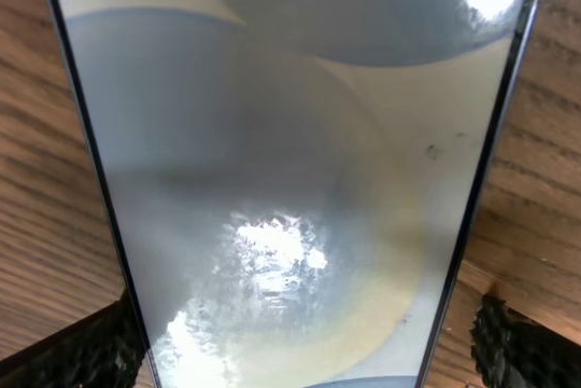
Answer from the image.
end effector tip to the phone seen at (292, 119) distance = 6 centimetres
